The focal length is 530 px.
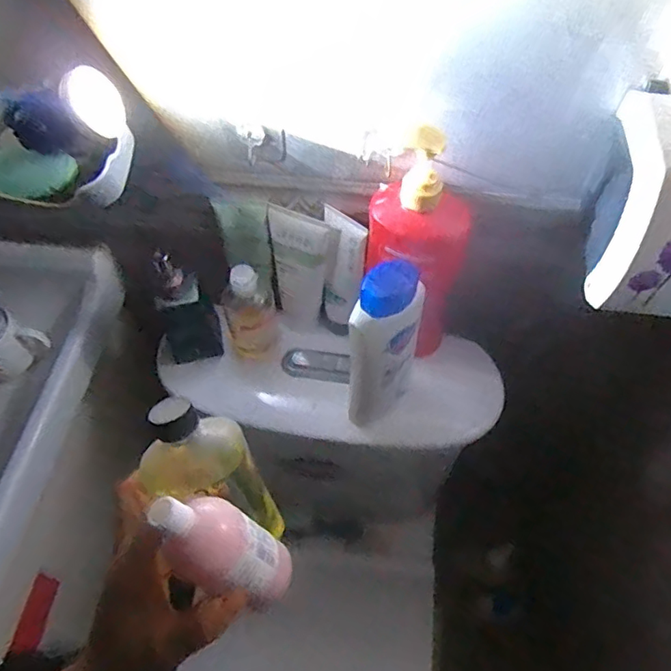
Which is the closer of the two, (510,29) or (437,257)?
(510,29)

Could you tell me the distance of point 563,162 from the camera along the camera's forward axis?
468mm

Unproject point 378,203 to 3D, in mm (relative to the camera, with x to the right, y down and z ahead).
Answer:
(40, -122, 488)

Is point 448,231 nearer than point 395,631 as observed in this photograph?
Yes

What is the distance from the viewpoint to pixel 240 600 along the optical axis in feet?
0.969

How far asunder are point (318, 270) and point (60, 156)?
27.2 centimetres

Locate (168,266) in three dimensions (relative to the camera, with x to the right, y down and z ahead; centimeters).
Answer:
(-17.0, -7.0, 54.3)

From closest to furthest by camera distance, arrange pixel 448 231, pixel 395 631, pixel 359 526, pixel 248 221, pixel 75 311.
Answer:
pixel 448 231 → pixel 248 221 → pixel 75 311 → pixel 395 631 → pixel 359 526

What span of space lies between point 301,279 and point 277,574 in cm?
36.8

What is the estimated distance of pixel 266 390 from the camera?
64.5 cm

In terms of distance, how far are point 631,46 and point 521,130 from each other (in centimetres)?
9.6

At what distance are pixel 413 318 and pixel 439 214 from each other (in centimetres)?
9.5

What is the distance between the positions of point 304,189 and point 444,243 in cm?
15.4

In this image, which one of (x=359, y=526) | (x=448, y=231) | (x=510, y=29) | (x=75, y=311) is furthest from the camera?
(x=359, y=526)

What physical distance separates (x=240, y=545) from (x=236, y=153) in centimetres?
35.9

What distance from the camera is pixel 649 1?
356 mm

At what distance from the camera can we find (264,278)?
0.621m

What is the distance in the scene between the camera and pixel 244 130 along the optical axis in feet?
1.577

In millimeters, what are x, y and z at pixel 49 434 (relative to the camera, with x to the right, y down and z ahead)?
(-314, 109, 592)

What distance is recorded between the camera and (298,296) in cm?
63.5

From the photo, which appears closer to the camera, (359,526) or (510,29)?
(510,29)

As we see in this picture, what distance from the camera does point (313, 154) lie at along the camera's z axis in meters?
0.500

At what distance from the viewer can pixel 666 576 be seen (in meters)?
0.621
